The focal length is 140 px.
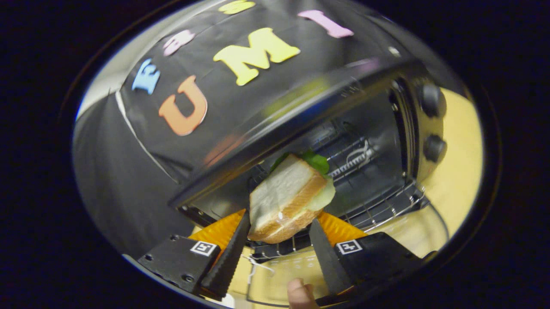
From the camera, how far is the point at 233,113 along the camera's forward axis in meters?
0.529

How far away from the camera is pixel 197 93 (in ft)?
1.619

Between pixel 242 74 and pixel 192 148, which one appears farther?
pixel 192 148

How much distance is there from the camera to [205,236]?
3.01 inches

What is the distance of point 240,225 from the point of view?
10.4 centimetres

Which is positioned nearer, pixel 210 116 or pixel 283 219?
pixel 283 219

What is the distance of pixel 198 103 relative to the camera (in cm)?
51.0

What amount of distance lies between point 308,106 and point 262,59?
559mm

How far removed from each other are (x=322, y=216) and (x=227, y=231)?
0.283ft

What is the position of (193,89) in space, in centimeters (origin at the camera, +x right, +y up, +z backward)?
(-40.5, 36.4, -48.5)

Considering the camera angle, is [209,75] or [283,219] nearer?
[283,219]

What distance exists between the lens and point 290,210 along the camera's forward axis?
0.104 meters

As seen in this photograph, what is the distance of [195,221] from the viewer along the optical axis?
5.28 inches

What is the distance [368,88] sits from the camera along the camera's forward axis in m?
0.061

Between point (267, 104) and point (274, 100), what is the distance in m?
0.032

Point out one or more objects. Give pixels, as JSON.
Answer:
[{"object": "rack", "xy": [382, 210]}, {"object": "open toaster oven", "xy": [369, 141]}]

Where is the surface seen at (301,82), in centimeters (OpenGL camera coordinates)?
(8.9, 33.0, -45.8)

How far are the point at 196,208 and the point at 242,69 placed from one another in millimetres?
584
